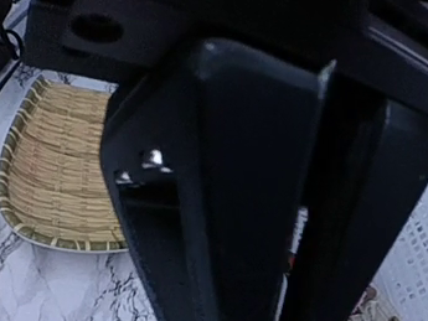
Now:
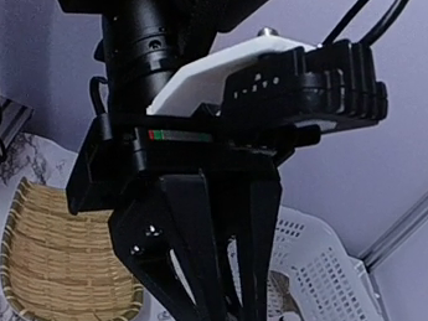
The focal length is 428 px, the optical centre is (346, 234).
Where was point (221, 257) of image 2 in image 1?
moved
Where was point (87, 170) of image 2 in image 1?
moved
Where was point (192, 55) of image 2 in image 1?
moved
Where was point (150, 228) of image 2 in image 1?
moved
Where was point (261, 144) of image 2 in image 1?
moved
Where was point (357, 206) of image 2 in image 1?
out of view
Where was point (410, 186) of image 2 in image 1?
out of view
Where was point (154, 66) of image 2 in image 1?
moved
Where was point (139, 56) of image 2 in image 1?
moved
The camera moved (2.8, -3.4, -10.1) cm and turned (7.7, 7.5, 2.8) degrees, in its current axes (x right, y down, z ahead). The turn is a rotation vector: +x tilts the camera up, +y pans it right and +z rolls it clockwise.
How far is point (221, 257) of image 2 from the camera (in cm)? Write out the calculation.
Match in image 1: it moved, so can't triangulate
Estimated depth ≈ 17.2 cm
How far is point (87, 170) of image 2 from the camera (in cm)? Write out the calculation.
Match in image 1: it moved, so can't triangulate
Estimated depth ≈ 15.1 cm
